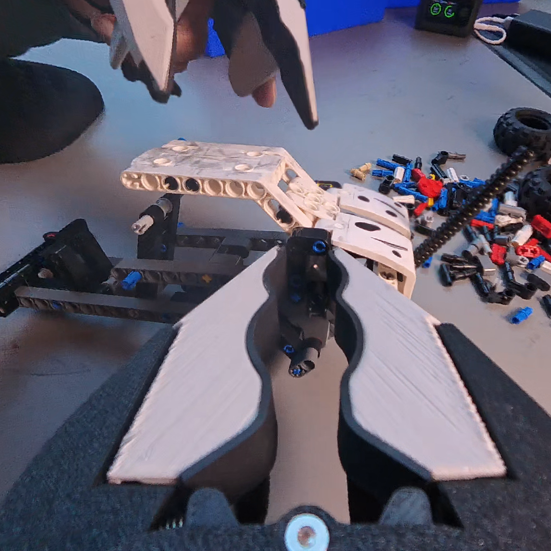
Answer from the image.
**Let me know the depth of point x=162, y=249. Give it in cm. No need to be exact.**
Maybe 19cm.

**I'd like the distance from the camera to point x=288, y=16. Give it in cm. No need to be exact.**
Looks like 20cm.

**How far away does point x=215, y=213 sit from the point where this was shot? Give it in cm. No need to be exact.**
It's 27cm away.

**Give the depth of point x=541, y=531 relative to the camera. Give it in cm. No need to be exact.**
Point x=541, y=531 sits about 5cm away.

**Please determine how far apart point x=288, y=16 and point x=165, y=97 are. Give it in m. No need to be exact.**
It's about 0.09m.

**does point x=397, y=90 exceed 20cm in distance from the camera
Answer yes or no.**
Yes.

